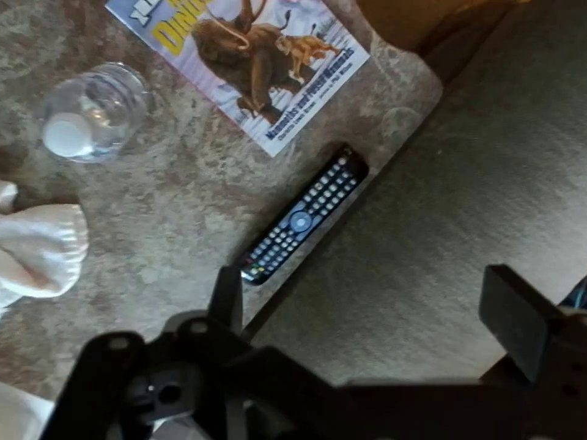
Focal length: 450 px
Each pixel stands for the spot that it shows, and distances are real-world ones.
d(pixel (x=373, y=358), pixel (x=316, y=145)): 252 mm
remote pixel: (x=305, y=217)
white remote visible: No
